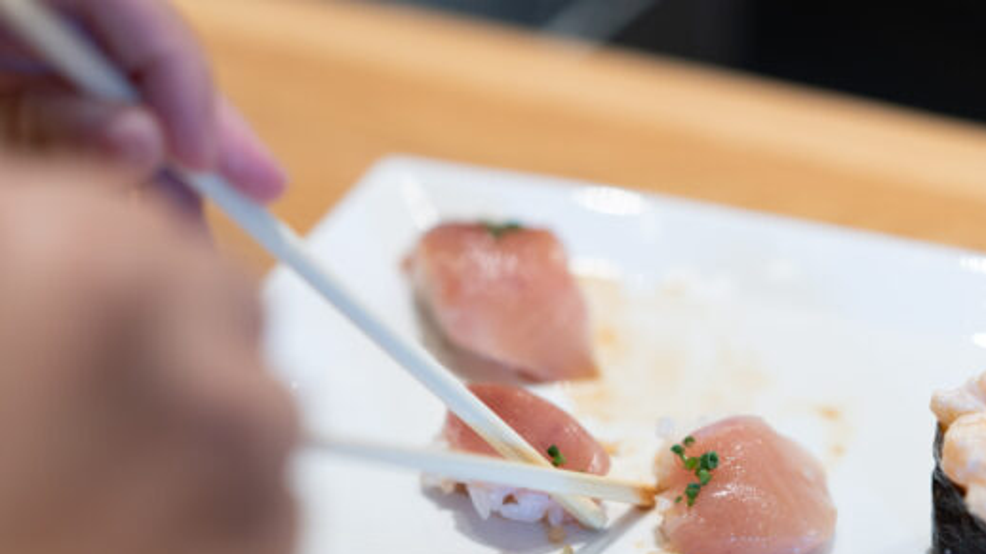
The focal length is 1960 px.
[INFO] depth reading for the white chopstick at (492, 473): 38.8 centimetres
